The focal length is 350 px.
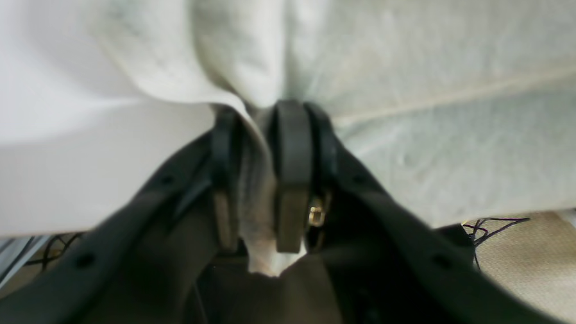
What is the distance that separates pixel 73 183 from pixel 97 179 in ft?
0.036

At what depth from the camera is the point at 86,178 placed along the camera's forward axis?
0.135 meters

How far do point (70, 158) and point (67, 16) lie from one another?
0.176ft

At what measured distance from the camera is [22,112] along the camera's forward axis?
124 millimetres

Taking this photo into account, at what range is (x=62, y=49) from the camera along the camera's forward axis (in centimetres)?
11.2

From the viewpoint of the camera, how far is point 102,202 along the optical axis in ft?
0.457

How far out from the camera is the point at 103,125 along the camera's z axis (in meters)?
0.124

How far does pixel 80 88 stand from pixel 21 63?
0.073ft

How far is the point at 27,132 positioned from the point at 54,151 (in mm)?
12

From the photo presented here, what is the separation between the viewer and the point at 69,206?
5.60 inches

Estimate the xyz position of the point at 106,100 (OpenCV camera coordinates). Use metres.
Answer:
(-0.064, -0.022, 0.119)

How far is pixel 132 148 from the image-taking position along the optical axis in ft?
0.417

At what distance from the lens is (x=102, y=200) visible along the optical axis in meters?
0.139

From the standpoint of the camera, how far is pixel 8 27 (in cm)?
11.0

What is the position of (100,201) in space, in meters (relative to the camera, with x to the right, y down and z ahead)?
(-0.077, 0.016, 0.139)

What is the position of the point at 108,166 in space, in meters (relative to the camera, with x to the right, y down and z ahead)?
(-0.070, 0.002, 0.132)
